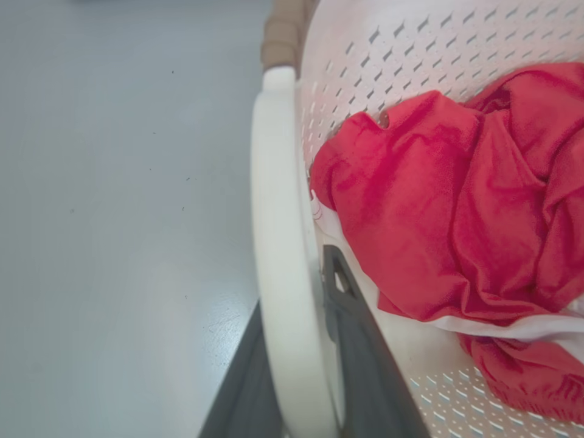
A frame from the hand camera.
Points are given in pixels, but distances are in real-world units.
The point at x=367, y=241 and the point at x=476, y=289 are 7cm apart.
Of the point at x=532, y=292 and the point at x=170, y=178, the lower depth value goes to the point at x=532, y=292.
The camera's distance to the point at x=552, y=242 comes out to 15cm.
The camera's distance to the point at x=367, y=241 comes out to 19cm.
